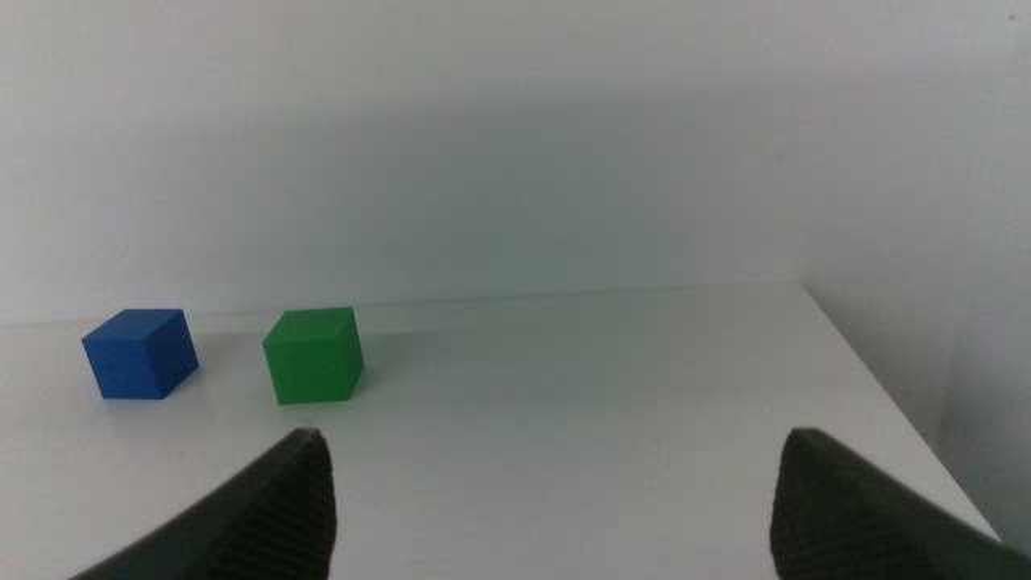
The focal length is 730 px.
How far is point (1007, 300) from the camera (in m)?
0.576
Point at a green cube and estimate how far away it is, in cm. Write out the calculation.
Pixel: (313, 347)
Edges: (267, 358), (362, 353)
Apparent size = √((362 − 267)² + (358 − 353)²) = 95 px
Actual size ≈ 6.8 cm
Distance from the camera = focal length × actual size ÷ apparent size = 730 × 6.8 ÷ 95 = 52.3 cm
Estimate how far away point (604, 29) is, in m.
0.562
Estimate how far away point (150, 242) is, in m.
0.656
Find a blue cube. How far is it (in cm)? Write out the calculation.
Pixel: (140, 353)
Edges: (127, 310), (154, 398)
Apparent size = √((154 − 127)² + (398 − 310)²) = 92 px
Actual size ≈ 7.3 cm
Distance from the camera = focal length × actual size ÷ apparent size = 730 × 7.3 ÷ 92 = 57.9 cm
